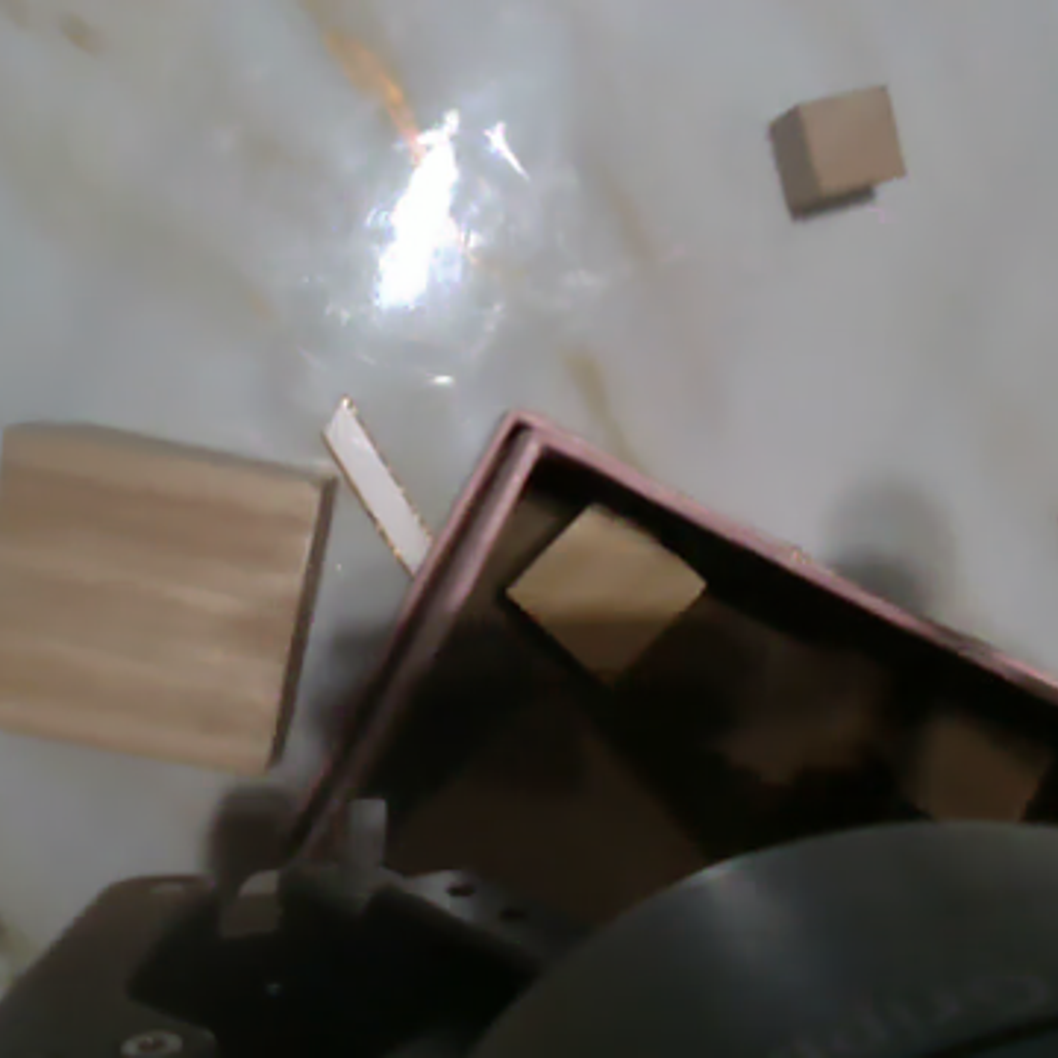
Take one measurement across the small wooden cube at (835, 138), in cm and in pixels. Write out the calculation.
Actual size ≈ 2.1 cm
Opposite edges: (825, 101), (851, 197)
Size in pixels = √((851 − 825)² + (197 − 101)²) = 99 px
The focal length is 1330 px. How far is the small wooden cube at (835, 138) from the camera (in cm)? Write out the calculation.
Depth = focal length × actual size ÷ size in pixels = 1330 × 2.1 ÷ 99 = 28.2 cm
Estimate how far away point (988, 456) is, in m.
0.305
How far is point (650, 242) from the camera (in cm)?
30.1
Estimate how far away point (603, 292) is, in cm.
30.1
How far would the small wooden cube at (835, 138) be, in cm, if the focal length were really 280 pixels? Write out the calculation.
Depth = focal length × actual size ÷ size in pixels = 280 × 2.1 ÷ 99 = 5.9 cm
